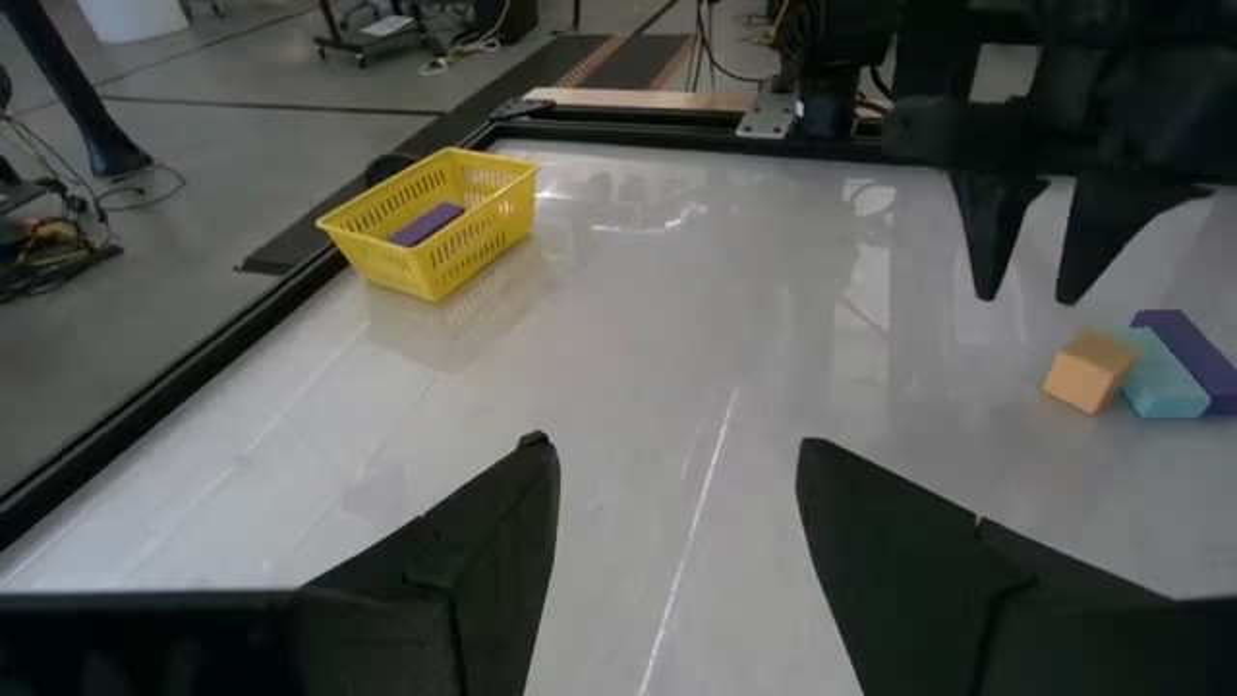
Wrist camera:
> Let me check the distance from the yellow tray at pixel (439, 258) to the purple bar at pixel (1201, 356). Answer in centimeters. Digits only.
48.2
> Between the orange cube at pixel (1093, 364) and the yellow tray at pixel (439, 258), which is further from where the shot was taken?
yellow tray
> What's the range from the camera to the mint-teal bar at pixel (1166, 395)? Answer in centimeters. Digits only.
33.1
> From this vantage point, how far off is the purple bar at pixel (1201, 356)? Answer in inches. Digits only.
13.7
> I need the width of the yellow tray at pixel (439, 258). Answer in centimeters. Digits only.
16.3
